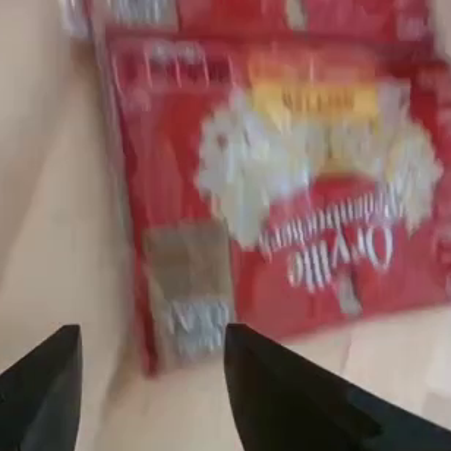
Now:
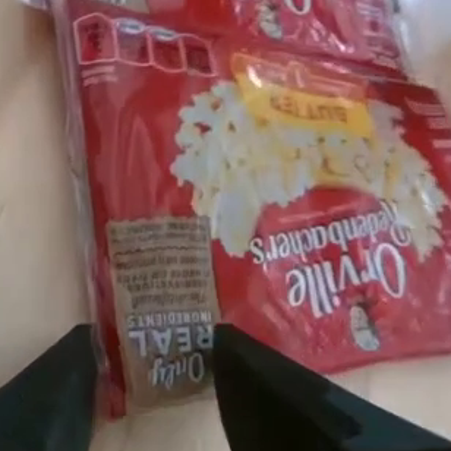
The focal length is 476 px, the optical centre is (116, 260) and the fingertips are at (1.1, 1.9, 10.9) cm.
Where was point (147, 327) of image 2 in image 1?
[175, 312]
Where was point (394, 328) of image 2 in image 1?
[377, 294]
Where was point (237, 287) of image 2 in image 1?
[247, 274]
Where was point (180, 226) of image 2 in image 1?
[201, 227]
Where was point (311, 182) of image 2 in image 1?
[315, 173]
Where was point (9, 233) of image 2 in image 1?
[68, 234]
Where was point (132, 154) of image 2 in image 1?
[161, 171]
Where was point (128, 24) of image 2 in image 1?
[158, 52]
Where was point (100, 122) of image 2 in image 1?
[136, 147]
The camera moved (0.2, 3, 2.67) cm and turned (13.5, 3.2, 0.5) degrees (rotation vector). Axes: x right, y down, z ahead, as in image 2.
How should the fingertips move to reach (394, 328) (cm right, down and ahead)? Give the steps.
In image 1: (377, 294)
Lens distortion: small
Without the rotation = (377, 294) rotated by (-13.5, -3.2, -0.5) degrees = (355, 406)
Shift in y = 406 − 328 = 78 px
Pixels from centre = 406 − 260 = 146 px
Depth = (focal length × move down − pixels from centre × move ahead) ÷ shift = (476 × 3 − 146 × 2.67) ÷ 78 = (1428 − 389.82) ÷ 78 = 1038.18 ÷ 78 = 13.3 cm
Right of the camera = (x − centre x) × depth ÷ focal length = (394 − 116) × 13.3 ÷ 476 = 7.8 cm
Down from the camera = (y − centre y) × depth ÷ focal length = (328 − 260) × 13.3 ÷ 476 = 1.9 cm
From the fingertips = (right, down, depth) − fingertips = (7.8, 1.9, 13.3) − (1.1, 1.9, 10.9) = (6.7, 0.0, 2.4) cm
If I closed now, would that point be between the fingertips? no
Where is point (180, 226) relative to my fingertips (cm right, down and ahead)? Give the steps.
In image 1: (201, 227)
Lens distortion: small
Without the rotation = (201, 227) rotated by (-13.5, -3.2, -0.5) degrees = (175, 339)
Shift in y = 339 − 226 = 113 px
Pixels from centre = 339 − 260 = 79 px
Depth = (focal length × move down − pixels from centre × move ahead) ÷ shift = (476 × 3 − 79 × 2.67) ÷ 113 = (1428 − 210.93) ÷ 113 = 1217.07 ÷ 113 = 10.8 cm
Right of the camera = (x − centre x) × depth ÷ focal length = (180 − 116) × 10.8 ÷ 476 = 1.5 cm
Down from the camera = (y − centre y) × depth ÷ focal length = (226 − 260) × 10.8 ÷ 476 = -0.8 cm
From the fingertips = (right, down, depth) − fingertips = (1.5, -0.8, 10.8) − (1.1, 1.9, 10.9) = (0.4, -2.7, -0.1) cm
If I closed now, would that point be between the fingertips? no
